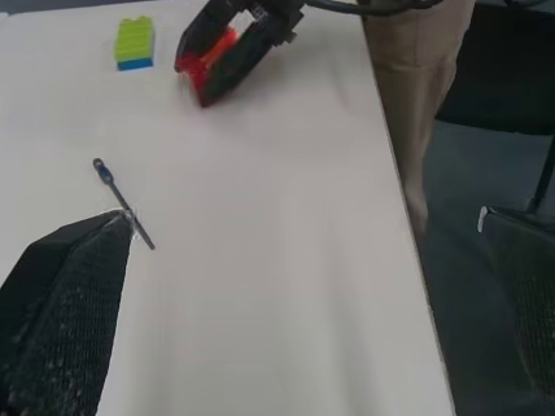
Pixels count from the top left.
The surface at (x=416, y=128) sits 899 mm from the camera.
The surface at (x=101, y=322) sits 86 mm from the camera.
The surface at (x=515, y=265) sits 91 mm from the camera.
